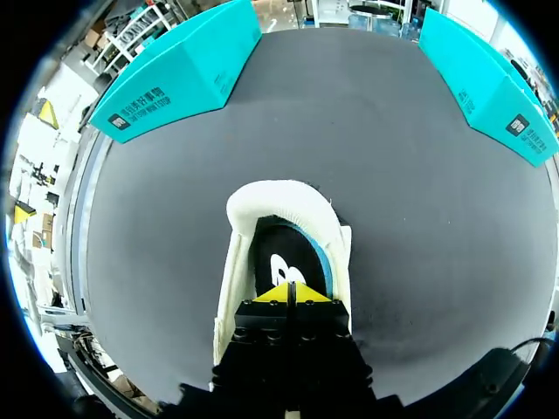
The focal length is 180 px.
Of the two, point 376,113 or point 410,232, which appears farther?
point 376,113

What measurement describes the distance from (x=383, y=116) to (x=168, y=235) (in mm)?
331

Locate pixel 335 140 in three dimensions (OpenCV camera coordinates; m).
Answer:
(0.050, -0.087, 0.198)

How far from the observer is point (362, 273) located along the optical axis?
164 mm

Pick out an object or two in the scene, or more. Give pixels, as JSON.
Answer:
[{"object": "black insole", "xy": [281, 253]}]

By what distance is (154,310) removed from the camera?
0.627 feet

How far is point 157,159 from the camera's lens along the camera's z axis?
246mm

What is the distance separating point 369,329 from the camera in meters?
0.150

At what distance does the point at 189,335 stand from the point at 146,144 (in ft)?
1.173

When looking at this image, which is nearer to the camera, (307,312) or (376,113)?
(307,312)

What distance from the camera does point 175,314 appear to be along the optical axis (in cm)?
18.4

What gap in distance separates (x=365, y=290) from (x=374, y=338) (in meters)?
0.058

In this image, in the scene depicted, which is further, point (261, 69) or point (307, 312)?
point (261, 69)

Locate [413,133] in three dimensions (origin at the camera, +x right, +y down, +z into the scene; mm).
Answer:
(157, -107, 185)

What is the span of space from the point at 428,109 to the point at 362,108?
11.6 centimetres

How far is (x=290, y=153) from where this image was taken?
20.3cm

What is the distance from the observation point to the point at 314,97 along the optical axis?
217mm

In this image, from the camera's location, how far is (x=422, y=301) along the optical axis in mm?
146
